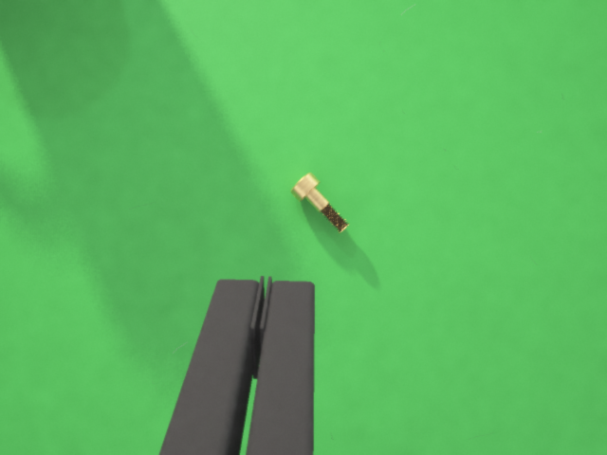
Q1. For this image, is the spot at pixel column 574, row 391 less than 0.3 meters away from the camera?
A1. Yes.

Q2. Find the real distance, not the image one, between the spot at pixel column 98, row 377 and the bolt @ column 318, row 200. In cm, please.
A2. 15.4 centimeters.

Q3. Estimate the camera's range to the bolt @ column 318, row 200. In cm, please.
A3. 23.2 centimeters.

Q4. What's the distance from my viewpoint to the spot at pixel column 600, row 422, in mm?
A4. 240 millimeters.

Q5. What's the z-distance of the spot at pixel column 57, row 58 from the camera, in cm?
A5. 24.7 centimeters.

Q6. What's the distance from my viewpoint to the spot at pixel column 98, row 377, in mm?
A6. 245 millimeters.

